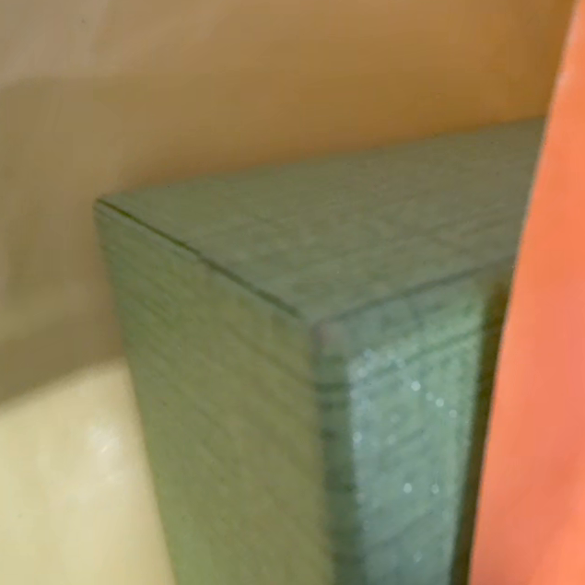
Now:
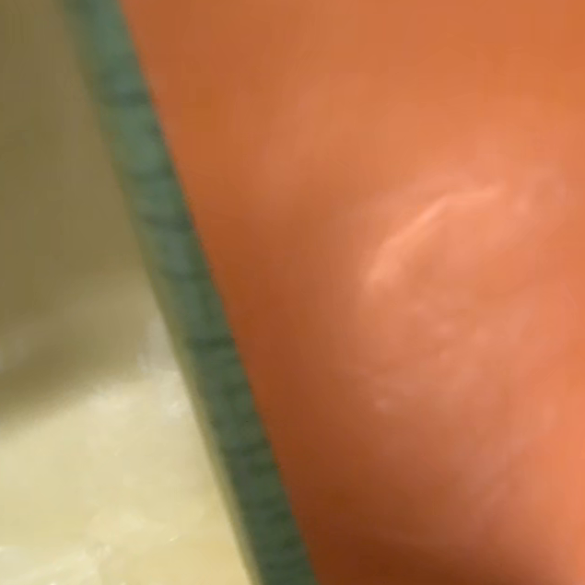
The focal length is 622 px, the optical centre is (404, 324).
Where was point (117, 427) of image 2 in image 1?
out of view
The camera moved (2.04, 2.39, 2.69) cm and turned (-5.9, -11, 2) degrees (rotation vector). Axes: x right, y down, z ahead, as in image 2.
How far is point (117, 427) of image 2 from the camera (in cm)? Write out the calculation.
Match in image 1: out of view, so can't triangulate
Depth by eye ≈ 12.9 cm
